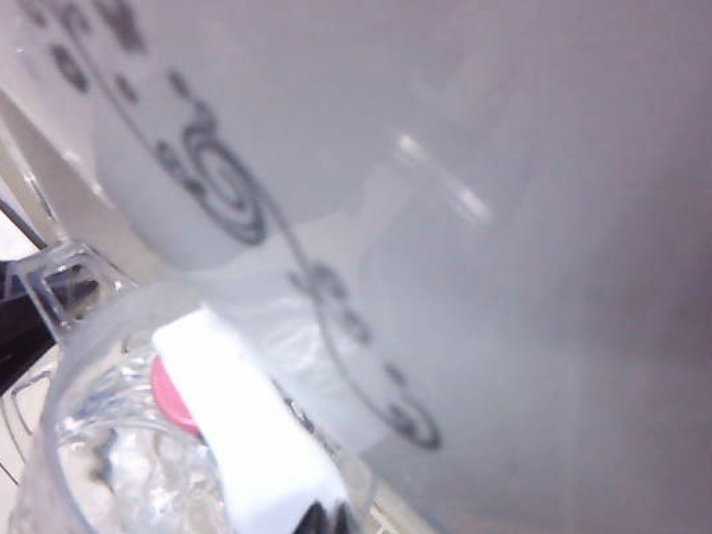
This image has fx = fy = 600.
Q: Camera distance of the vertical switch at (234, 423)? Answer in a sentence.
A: It's 9.7 cm away.
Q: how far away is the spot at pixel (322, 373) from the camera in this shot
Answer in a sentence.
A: It's 7.4 cm away.
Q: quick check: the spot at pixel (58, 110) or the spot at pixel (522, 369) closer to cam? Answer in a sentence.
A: That would be the spot at pixel (522, 369).
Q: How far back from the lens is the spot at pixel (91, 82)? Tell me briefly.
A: 7.1 cm or so.
